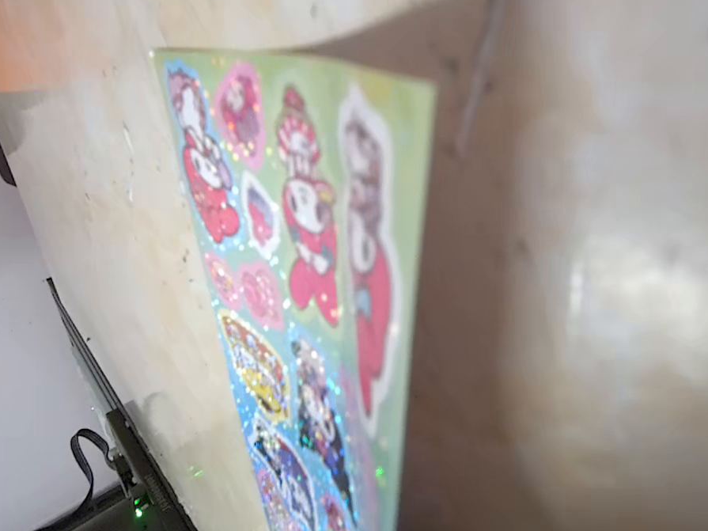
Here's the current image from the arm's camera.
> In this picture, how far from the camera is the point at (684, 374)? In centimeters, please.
4.1 centimeters
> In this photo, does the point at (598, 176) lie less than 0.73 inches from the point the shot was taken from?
nope
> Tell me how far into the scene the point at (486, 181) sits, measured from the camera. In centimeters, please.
5.0 centimeters
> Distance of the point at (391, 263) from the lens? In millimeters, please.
62 millimeters
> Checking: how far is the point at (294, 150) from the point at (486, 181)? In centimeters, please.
3.2 centimeters
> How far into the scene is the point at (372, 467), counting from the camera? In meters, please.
0.078 meters
